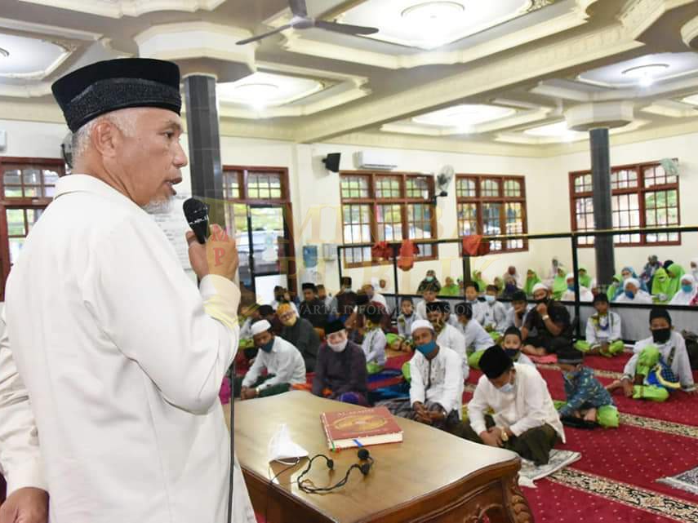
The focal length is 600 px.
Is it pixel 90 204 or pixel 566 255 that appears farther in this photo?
pixel 566 255

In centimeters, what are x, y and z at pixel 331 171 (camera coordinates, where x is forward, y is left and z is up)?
(1012, 30, 151)

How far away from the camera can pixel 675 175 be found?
38.5 feet

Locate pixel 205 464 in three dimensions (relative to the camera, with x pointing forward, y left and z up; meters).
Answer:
(1.01, 0.24, -0.34)

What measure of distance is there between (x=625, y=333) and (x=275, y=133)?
5874mm

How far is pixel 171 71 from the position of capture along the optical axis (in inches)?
43.3

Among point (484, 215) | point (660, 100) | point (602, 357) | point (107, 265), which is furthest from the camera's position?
point (484, 215)

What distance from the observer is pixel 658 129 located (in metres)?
11.9

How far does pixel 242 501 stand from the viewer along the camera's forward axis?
1120mm

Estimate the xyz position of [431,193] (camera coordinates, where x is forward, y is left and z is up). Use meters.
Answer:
(11.75, -1.61, 1.32)

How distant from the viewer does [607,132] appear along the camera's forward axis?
9.44 meters

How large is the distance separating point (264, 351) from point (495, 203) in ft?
29.5

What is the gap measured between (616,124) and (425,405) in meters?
7.20

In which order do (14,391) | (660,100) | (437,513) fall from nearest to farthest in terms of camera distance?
(14,391), (437,513), (660,100)

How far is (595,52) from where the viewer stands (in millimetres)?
5854

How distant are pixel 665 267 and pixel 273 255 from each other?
20.3ft

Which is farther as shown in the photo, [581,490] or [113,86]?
[581,490]

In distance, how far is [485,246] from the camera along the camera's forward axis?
744cm

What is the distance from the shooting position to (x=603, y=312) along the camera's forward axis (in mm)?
6171

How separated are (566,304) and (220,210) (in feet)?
13.4

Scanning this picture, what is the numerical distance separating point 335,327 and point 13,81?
194 inches

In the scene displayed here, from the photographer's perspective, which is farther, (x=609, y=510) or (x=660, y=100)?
(x=660, y=100)

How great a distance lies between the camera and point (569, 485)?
3.08 m
